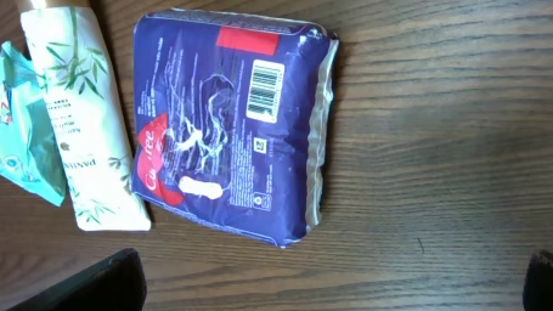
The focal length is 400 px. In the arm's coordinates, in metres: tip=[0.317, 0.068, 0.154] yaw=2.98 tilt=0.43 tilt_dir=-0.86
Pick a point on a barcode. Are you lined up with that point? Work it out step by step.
Barcode: at (266, 82)
Spot straight below the gripper: (420, 143)
Error right in the image ≈ -0.077 m
Error up in the image ≈ 0.040 m
Image right, in the arm's axes = (cos(yaw), sin(yaw)) = (cos(2.98), sin(2.98)) = (-0.987, 0.161)
Image up, in the arm's axes = (-sin(yaw), cos(yaw)) = (-0.161, -0.987)
Move = error right × image right + error up × image up = -0.077 × (-0.987, 0.161) + 0.040 × (-0.161, -0.987) = (0.070, -0.052) m
Goal = tip + move = (0.317, 0.068) + (0.070, -0.052) = (0.387, 0.016) m
Length of the move = √(0.070² + (-0.052)²) = 0.087 m
Lined up (within 0.02 m)? 0.087 ≥ 0.02, so no
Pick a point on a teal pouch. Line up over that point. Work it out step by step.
Teal pouch: at (23, 145)
Spot straight below the gripper: (420, 143)
Error right in the image ≈ -0.326 m
Error up in the image ≈ -0.018 m
Image right, in the arm's axes = (cos(yaw), sin(yaw)) = (cos(2.98), sin(2.98)) = (-0.987, 0.161)
Image up, in the arm's axes = (-sin(yaw), cos(yaw)) = (-0.161, -0.987)
Move = error right × image right + error up × image up = -0.326 × (-0.987, 0.161) + (-0.018) × (-0.161, -0.987) = (0.325, -0.035) m
Goal = tip + move = (0.317, 0.068) + (0.325, -0.035) = (0.642, 0.033) m
Length of the move = √(0.325² + (-0.035)²) = 0.327 m
Already lined up (within 0.02 m)? 0.327 ≥ 0.02, so no
